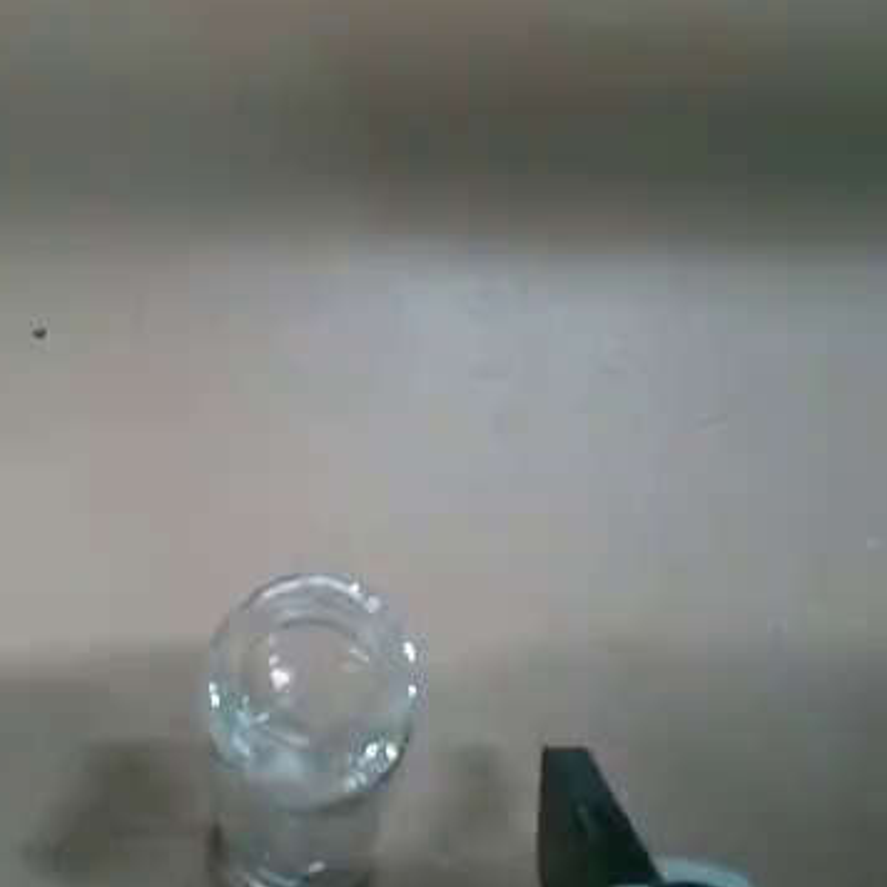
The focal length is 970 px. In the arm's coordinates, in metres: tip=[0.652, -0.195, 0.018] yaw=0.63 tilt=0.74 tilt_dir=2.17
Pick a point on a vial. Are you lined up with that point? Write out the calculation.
Vial: pixel (312, 681)
Going straight down, the gripper lands at: (262, 760)
Offset right in the image ≈ 0.008 m
Offset up in the image ≈ 0.004 m
Image right, in the arm's axes = (cos(yaw), sin(yaw)) = (cos(0.63), sin(0.63)) = (0.808, 0.589)
Image up, in the arm's axes = (-sin(yaw), cos(yaw)) = (-0.589, 0.808)
Move = offset right × image right + offset up × image up = 0.008 × (0.808, 0.589) + 0.004 × (-0.589, 0.808) = (0.004, 0.008) m
Goal = tip + move = (0.652, -0.195) + (0.004, 0.008) = (0.656, -0.187) m
Length of the move = √(0.004² + 0.008²) = 0.009 m
Lined up (within 0.02 m)? 0.009 < 0.02, so yes
